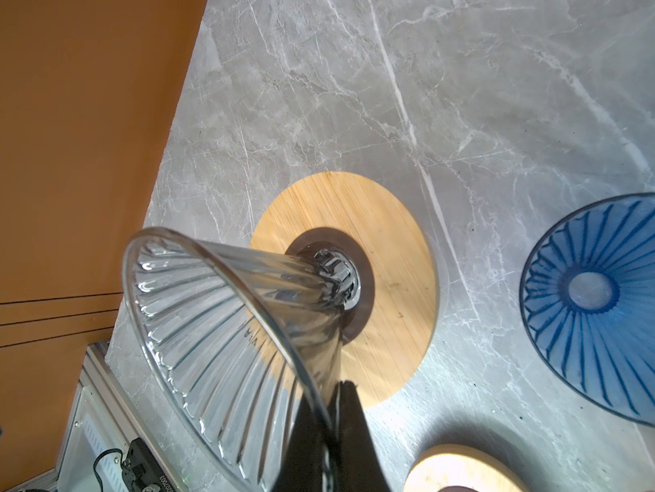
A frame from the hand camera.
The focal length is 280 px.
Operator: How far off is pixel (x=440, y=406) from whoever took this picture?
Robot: ~231 millimeters
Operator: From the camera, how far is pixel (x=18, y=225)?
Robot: ~407 millimeters
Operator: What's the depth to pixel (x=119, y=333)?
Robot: ~496 millimeters
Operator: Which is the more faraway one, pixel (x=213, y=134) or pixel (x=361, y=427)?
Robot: Pixel (x=213, y=134)
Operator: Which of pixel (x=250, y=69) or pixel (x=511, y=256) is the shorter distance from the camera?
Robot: Pixel (x=511, y=256)
